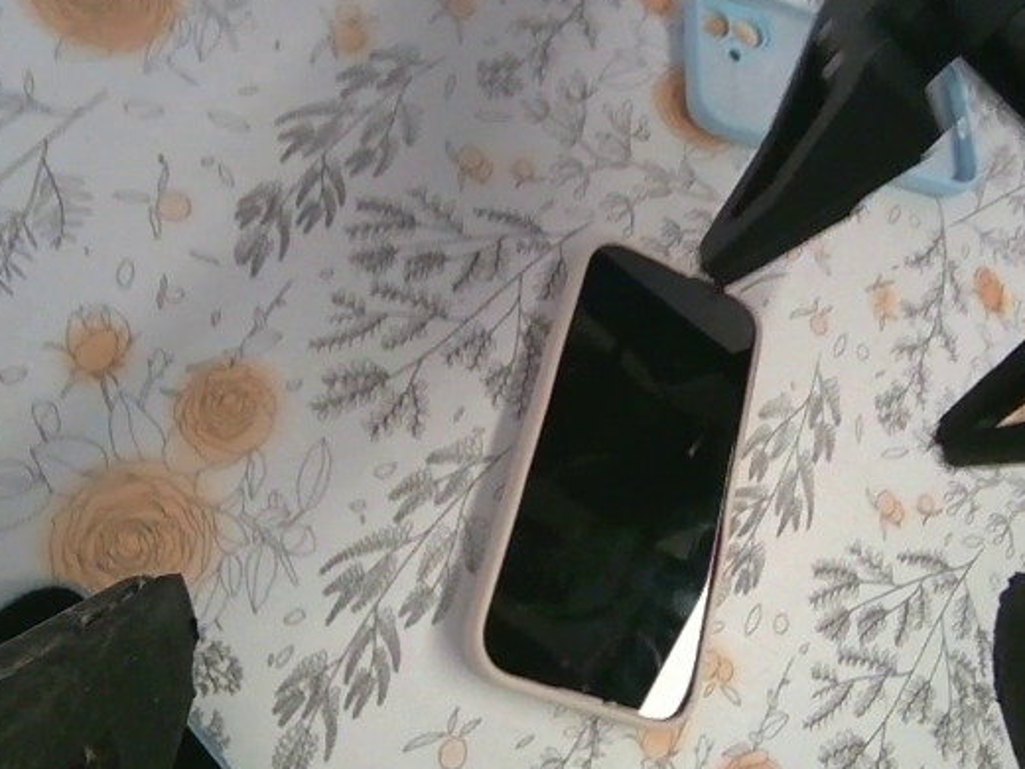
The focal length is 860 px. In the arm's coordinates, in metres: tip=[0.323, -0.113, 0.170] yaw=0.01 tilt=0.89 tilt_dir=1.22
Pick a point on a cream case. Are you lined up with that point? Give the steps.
Cream case: at (562, 697)
Going straight down, the gripper lands at: (356, 641)
Gap right in the picture ≈ 0.061 m
Gap up in the picture ≈ -0.016 m
Picture right, in the arm's axes = (cos(yaw), sin(yaw)) = (cos(0.01), sin(0.01)) = (1.000, 0.010)
Picture up, in the arm's axes = (-sin(yaw), cos(yaw)) = (-0.010, 1.000)
Move = gap right * picture right + gap up * picture up = 0.061 * (1.000, 0.010) + (-0.016) * (-0.010, 1.000) = (0.061, -0.015) m
Target = tip + move = (0.323, -0.113) + (0.061, -0.015) = (0.384, -0.128) m
Length of the move = sqrt(0.061^2 + (-0.015)^2) = 0.063 m
Lined up (within 0.02 m)? 0.063 >= 0.02, so no
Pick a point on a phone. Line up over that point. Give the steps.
Phone: at (598, 574)
Going straight down, the gripper lands at: (356, 641)
Gap right in the picture ≈ 0.071 m
Gap up in the picture ≈ 0.019 m
Picture right, in the arm's axes = (cos(yaw), sin(yaw)) = (cos(0.01), sin(0.01)) = (1.000, 0.010)
Picture up, in the arm's axes = (-sin(yaw), cos(yaw)) = (-0.010, 1.000)
Move = gap right * picture right + gap up * picture up = 0.071 * (1.000, 0.010) + 0.019 * (-0.010, 1.000) = (0.071, 0.020) m
Target = tip + move = (0.323, -0.113) + (0.071, 0.020) = (0.394, -0.093) m
Length of the move = sqrt(0.071^2 + 0.020^2) = 0.074 m
Lined up before moving (within 0.02 m)? 0.074 >= 0.02, so no
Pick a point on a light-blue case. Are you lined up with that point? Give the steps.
Light-blue case: at (742, 22)
Going straight down, the gripper lands at: (356, 641)
Gap right in the picture ≈ 0.147 m
Gap up in the picture ≈ 0.261 m
Picture right, in the arm's axes = (cos(yaw), sin(yaw)) = (cos(0.01), sin(0.01)) = (1.000, 0.010)
Picture up, in the arm's axes = (-sin(yaw), cos(yaw)) = (-0.010, 1.000)
Move = gap right * picture right + gap up * picture up = 0.147 * (1.000, 0.010) + 0.261 * (-0.010, 1.000) = (0.144, 0.262) m
Target = tip + move = (0.323, -0.113) + (0.144, 0.262) = (0.467, 0.149) m
Length of the move = sqrt(0.144^2 + 0.262^2) = 0.299 m
Lined up (within 0.02 m)? 0.299 >= 0.02, so no
